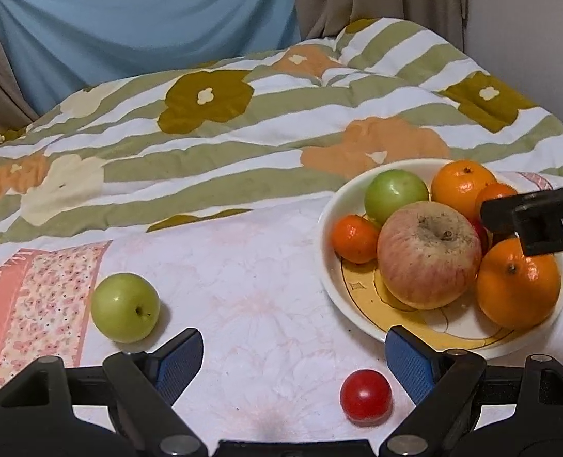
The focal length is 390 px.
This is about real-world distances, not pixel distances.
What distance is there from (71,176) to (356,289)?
2.696 ft

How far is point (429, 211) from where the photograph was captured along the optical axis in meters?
0.24

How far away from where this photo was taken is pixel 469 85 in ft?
2.78

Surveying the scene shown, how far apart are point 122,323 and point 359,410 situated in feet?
0.58

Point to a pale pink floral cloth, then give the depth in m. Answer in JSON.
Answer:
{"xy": [248, 280], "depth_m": 0.315}

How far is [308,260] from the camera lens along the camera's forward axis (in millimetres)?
321

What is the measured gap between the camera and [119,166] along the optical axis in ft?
2.63

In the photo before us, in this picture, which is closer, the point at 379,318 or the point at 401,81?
the point at 379,318

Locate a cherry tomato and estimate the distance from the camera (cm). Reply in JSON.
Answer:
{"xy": [366, 396], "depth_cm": 20.8}

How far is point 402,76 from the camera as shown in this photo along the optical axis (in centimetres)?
97.9

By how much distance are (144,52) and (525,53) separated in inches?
53.73

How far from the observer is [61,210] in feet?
2.55

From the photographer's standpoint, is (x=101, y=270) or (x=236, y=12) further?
(x=236, y=12)

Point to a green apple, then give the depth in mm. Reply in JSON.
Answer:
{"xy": [125, 307], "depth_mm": 264}

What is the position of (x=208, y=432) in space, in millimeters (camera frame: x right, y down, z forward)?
(-49, 135, 228)

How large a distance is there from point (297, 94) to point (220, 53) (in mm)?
743

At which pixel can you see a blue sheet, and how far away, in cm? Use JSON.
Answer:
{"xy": [145, 8], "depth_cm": 122.9}

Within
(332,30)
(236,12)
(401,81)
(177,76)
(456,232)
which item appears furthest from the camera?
(236,12)

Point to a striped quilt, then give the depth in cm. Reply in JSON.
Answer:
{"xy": [248, 131], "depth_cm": 82.4}

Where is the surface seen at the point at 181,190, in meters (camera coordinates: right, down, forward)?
(-0.197, -0.076, 0.741)

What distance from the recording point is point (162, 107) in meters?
0.96

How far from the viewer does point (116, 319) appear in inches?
10.29
